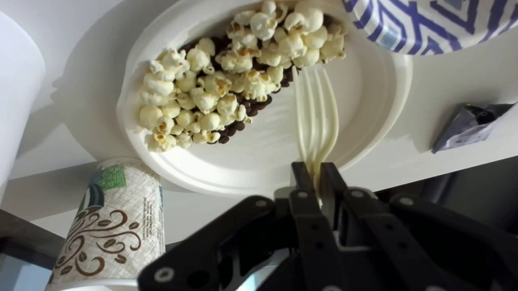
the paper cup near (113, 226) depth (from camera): 219 millimetres
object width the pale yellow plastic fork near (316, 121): 24 millimetres
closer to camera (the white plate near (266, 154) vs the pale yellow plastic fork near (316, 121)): the pale yellow plastic fork
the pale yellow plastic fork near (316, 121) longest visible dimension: 63 millimetres
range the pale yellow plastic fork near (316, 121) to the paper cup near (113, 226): 166 millimetres
